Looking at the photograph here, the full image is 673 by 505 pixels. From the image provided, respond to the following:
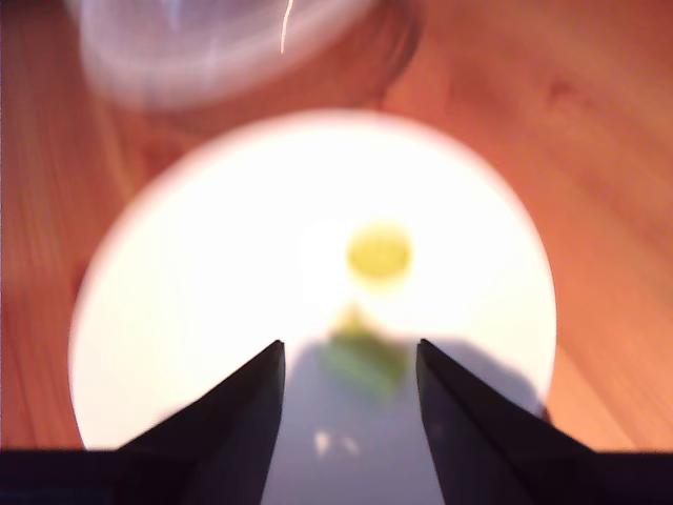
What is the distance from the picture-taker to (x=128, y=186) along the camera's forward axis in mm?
281

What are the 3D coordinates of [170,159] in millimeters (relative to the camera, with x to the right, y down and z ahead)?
(-103, -56, 287)

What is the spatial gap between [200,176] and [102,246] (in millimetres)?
67

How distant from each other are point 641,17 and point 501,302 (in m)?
0.213

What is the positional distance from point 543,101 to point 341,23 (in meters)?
0.148

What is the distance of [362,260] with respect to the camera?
0.222 m

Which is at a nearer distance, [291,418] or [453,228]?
[291,418]

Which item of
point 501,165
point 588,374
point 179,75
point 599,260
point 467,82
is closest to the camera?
point 588,374

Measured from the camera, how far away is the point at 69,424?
0.212m

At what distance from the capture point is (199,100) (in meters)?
0.311

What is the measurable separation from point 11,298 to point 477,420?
0.258 m

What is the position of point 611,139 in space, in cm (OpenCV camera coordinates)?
(13.5, -5.7, 24.2)

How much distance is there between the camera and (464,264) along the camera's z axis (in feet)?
0.687

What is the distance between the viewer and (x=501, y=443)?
0.264 ft

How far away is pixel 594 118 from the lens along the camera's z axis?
25.0 centimetres

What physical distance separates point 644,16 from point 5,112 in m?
0.421

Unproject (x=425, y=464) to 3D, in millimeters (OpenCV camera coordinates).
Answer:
(29, 75, 170)

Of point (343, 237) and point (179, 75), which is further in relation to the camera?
point (179, 75)

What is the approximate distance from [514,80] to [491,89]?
1.4cm

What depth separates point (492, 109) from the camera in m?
0.265

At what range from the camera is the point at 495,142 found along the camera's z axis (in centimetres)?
25.3

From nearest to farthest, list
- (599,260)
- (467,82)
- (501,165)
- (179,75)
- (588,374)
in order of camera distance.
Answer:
(588,374) < (599,260) < (501,165) < (467,82) < (179,75)

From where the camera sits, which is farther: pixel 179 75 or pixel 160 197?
pixel 179 75
